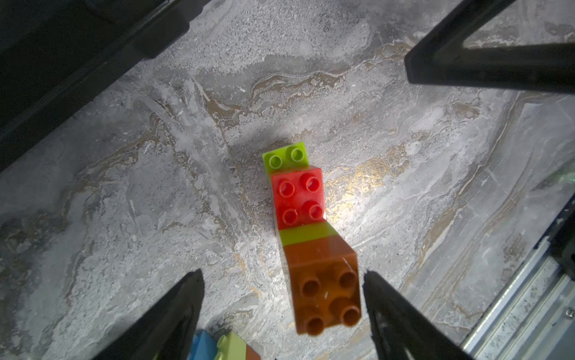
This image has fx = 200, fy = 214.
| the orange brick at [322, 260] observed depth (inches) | 3.4 |
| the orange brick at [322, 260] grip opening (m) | 0.029 |
